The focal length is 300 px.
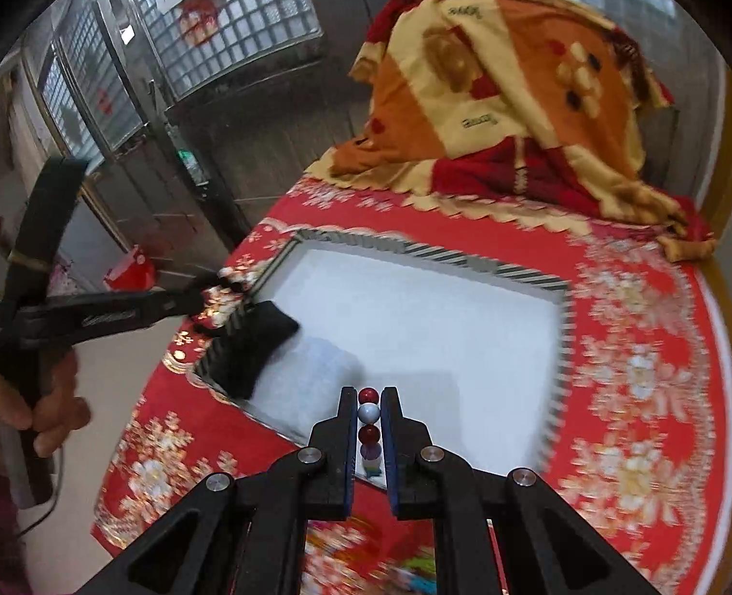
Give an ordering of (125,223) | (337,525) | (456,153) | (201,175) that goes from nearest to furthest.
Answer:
(337,525)
(456,153)
(201,175)
(125,223)

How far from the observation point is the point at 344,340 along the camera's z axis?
0.297m

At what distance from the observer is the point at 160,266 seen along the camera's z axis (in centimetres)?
197.7

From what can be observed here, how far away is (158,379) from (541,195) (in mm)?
591

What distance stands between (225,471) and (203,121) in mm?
1087

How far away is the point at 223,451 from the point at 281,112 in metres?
0.849

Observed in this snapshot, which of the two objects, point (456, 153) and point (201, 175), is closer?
point (456, 153)

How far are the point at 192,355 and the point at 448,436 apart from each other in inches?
12.45

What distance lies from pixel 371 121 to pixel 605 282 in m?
0.457

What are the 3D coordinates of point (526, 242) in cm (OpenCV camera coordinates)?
(20.6, -7.4, 33.8)

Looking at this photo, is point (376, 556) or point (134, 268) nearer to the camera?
point (376, 556)

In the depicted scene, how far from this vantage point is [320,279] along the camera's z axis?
14.16 inches

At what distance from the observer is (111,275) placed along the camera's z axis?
179.7 centimetres

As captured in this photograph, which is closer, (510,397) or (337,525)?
(337,525)

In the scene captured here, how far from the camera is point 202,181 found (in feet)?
3.452

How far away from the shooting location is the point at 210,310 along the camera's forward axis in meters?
0.368

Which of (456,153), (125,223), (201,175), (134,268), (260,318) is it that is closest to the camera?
(260,318)

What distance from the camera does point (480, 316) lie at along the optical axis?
0.923 feet

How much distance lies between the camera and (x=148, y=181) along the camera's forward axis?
1.139 m

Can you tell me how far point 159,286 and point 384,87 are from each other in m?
2.257

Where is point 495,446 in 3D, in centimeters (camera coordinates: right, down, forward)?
(10.6, 11.8, 20.1)

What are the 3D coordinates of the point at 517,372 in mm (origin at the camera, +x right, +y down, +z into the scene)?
(137, 65, 236)

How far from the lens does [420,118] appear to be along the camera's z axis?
17.40 inches
